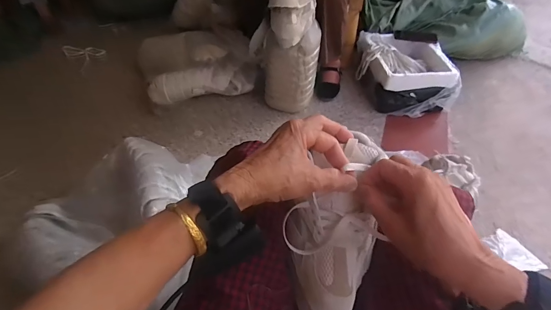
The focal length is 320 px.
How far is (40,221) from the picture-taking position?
72.1 cm

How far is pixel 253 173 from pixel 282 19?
788mm

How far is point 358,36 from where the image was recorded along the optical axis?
4.495 ft

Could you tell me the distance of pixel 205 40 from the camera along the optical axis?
1315 mm

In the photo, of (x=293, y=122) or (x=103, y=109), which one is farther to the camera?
(x=103, y=109)

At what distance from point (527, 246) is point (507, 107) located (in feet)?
2.129

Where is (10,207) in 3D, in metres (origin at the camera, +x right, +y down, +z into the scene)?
(-0.812, 0.161, 0.922)

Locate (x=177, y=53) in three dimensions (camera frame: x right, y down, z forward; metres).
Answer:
(-0.414, -0.428, 1.302)

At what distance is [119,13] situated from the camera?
1.712 metres

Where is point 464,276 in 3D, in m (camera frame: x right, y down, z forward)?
(0.153, 0.099, 0.270)

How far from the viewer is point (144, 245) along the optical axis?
0.234m

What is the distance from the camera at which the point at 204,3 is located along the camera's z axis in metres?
1.586

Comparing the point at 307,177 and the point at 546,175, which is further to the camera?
the point at 546,175

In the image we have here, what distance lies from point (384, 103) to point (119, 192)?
941 millimetres

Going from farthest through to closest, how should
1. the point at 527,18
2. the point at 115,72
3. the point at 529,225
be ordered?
the point at 527,18 > the point at 115,72 > the point at 529,225

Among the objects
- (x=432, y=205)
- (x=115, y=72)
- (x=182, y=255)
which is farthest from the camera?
(x=115, y=72)

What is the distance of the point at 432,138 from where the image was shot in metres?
1.161

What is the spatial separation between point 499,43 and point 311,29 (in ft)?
2.857

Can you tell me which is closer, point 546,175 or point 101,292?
point 101,292

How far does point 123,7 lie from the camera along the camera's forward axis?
171.0cm

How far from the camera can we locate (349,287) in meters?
0.341

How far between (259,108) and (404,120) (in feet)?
1.799

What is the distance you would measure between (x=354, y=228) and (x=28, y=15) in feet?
7.241
